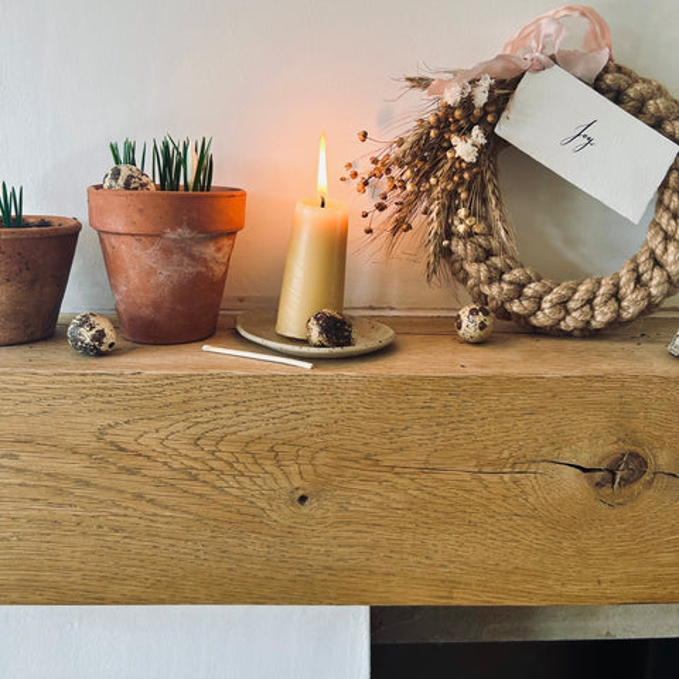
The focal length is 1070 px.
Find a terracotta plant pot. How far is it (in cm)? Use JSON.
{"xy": [167, 258], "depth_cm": 69.4}
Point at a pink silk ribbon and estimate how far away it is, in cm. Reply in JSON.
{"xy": [539, 48], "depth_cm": 73.1}
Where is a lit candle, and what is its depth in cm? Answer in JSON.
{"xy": [314, 259], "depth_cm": 72.2}
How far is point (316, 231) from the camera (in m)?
0.718
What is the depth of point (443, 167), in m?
0.729
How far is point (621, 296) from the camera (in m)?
0.722
